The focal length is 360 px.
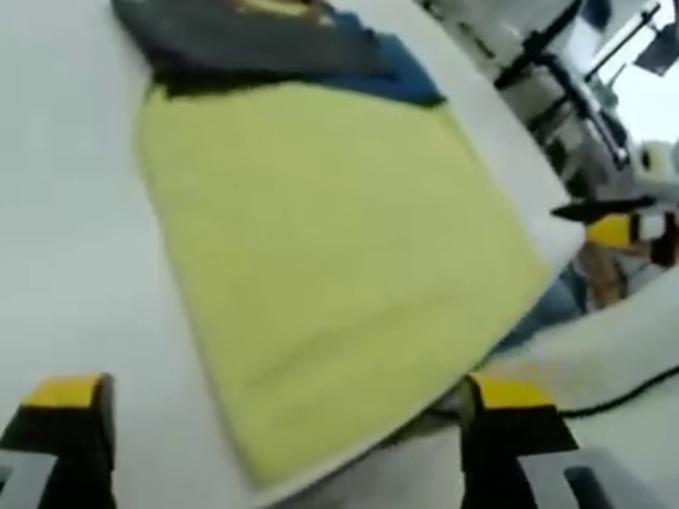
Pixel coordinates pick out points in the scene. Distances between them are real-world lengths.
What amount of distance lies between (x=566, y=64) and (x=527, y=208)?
1.456 ft

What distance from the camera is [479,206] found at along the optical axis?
1.169 feet

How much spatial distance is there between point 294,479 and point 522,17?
16.468 ft

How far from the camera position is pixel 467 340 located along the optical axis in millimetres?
260

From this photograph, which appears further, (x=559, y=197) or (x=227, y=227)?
(x=559, y=197)

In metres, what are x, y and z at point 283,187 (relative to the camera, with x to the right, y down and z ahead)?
(-0.035, -0.043, 0.229)

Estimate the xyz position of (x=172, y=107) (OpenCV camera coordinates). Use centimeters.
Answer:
(-10.9, -9.7, 20.9)

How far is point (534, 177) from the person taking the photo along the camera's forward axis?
50.3 cm

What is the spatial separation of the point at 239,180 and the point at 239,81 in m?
0.10

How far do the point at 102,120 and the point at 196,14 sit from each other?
0.543ft

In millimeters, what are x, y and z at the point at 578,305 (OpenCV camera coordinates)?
(674, 153, 853)

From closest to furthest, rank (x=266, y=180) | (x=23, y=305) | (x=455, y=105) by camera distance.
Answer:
(x=23, y=305), (x=266, y=180), (x=455, y=105)

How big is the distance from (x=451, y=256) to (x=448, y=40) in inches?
22.80

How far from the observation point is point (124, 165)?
17.4 centimetres

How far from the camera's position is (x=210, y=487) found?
13.2cm

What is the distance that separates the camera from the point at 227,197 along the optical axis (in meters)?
0.20

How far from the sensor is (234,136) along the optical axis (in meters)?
0.23

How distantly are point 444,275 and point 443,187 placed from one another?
98 mm

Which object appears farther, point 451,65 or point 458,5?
point 458,5

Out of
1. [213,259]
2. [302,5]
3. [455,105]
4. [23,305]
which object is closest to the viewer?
[23,305]

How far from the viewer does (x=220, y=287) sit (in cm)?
17.8

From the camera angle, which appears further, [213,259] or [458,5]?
[458,5]

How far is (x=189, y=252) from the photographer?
17.6cm
